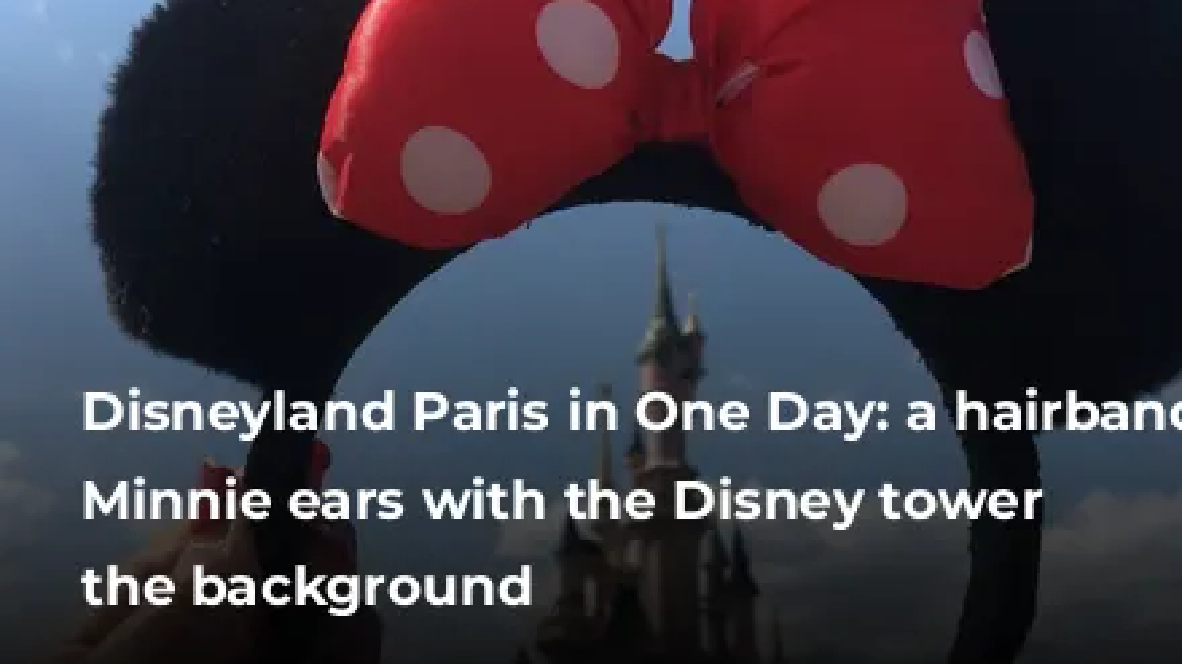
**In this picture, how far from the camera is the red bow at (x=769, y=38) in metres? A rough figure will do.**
0.44

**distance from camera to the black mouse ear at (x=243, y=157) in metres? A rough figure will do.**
0.48

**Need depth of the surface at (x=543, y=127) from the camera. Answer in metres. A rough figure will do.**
0.43

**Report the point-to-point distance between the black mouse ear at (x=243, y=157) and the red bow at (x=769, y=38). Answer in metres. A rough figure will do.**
0.12

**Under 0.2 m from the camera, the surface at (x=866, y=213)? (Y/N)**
N

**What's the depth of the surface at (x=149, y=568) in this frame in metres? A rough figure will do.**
0.49

